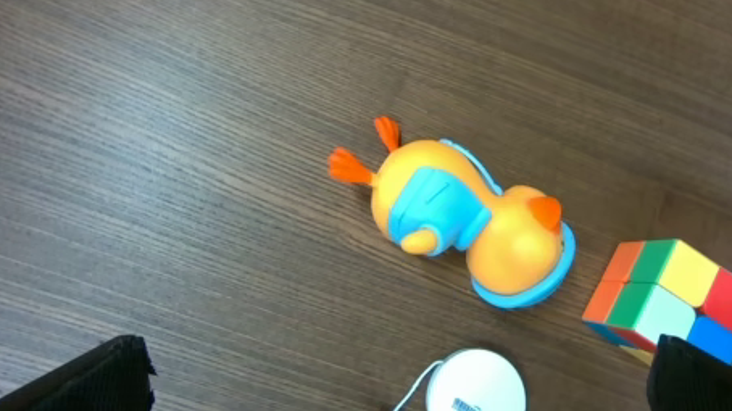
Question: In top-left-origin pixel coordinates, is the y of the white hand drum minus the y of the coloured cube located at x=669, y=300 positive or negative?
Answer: positive

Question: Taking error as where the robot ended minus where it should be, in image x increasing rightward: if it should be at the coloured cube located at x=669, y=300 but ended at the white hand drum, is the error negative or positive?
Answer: negative

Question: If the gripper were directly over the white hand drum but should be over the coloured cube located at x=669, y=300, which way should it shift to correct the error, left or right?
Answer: right

